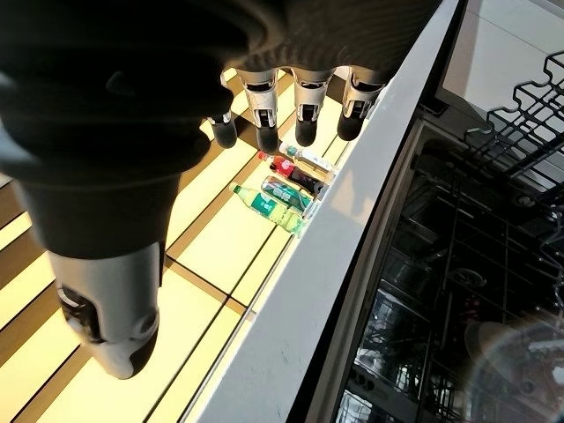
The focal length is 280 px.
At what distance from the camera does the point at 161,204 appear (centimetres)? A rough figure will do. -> Approximately 6 centimetres.
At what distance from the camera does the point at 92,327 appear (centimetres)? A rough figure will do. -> Approximately 7 centimetres.
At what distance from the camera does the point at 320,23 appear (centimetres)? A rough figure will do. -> Approximately 7 centimetres.
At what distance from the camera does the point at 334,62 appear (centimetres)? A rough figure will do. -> Approximately 9 centimetres.
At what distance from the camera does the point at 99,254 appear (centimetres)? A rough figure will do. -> Approximately 6 centimetres.
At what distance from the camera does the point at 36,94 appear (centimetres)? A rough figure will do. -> Approximately 4 centimetres.
